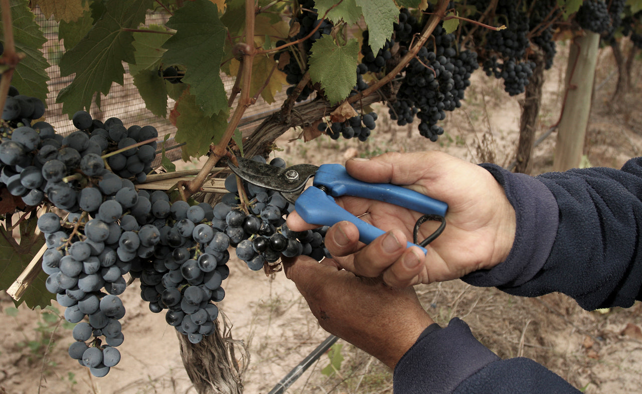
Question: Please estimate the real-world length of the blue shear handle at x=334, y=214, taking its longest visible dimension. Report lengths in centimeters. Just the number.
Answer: 10.9

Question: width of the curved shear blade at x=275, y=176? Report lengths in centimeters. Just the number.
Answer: 1.8

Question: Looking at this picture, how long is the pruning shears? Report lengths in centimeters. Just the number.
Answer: 18.0

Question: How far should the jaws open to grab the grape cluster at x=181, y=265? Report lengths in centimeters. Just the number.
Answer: 7.5

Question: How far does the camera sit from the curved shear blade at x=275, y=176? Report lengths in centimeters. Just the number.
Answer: 46.6

